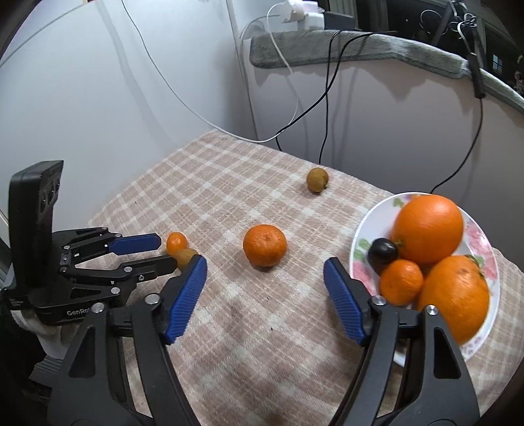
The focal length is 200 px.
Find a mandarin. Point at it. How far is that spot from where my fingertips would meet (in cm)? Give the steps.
Where the fingertips would meet: at (265, 262), depth ≈ 12.9 cm
Mandarin: at (264, 250), depth ≈ 16.8 cm
Ahead = object depth − fingertip depth = 16.8 − 12.9 = 3.9 cm
Right of the fingertips ≈ 0.0 cm
Down from the fingertips ≈ 0.0 cm
Distance = √(ahead² + right² + down²) = √(3.9² + 0.0² + 0.0²) = 3.9 cm
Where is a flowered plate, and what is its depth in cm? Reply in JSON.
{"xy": [357, 249], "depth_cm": 14.9}
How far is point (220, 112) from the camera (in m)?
0.437
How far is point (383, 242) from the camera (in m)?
0.138
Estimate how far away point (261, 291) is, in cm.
17.0
